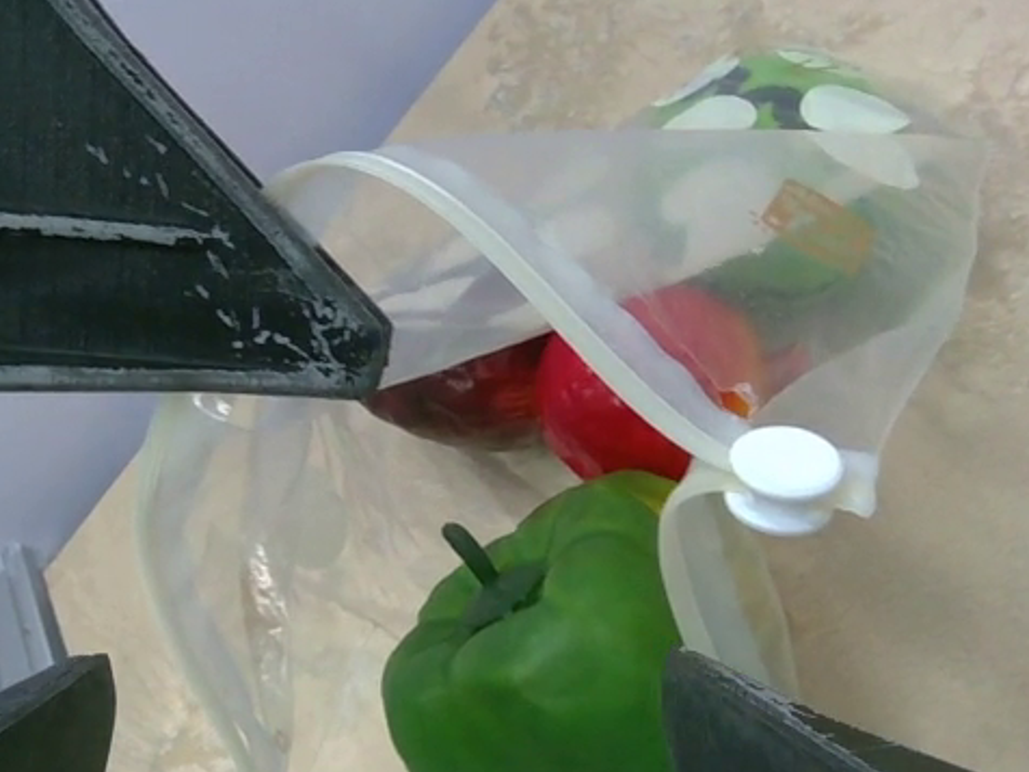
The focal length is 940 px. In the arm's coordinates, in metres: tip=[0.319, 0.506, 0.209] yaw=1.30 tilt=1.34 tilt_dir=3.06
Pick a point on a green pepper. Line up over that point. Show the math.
Green pepper: pixel (526, 664)
Where the gripper would land: (556, 735)
Gap right in the picture ≈ -0.002 m
Gap up in the picture ≈ 0.013 m
Picture right, in the arm's axes = (cos(yaw), sin(yaw)) = (cos(1.30), sin(1.30)) = (0.267, 0.964)
Picture up, in the arm's axes = (-sin(yaw), cos(yaw)) = (-0.964, 0.267)
Move = gap right × picture right + gap up × picture up = -0.002 × (0.267, 0.964) + 0.013 × (-0.964, 0.267) = (-0.013, 0.002) m
New position = tip + move = (0.319, 0.506) + (-0.013, 0.002) = (0.306, 0.508) m
Length of the move = √((-0.013)² + 0.002²) = 0.013 m
Lined up before the move (within 0.02 m)? 0.013 < 0.02, so yes
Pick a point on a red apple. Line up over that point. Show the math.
Red apple: pixel (468, 405)
Where the gripper would land: (556, 735)
Gap right in the picture ≈ -0.060 m
Gap up in the picture ≈ 0.136 m
Picture right, in the arm's axes = (cos(yaw), sin(yaw)) = (cos(1.30), sin(1.30)) = (0.267, 0.964)
Picture up, in the arm's axes = (-sin(yaw), cos(yaw)) = (-0.964, 0.267)
Move = gap right × picture right + gap up × picture up = -0.060 × (0.267, 0.964) + 0.136 × (-0.964, 0.267) = (-0.147, -0.022) m
New position = tip + move = (0.319, 0.506) + (-0.147, -0.022) = (0.172, 0.484) m
Length of the move = √((-0.147)² + (-0.022)²) = 0.149 m
Lined up before the move (within 0.02 m)? 0.149 ≥ 0.02, so no
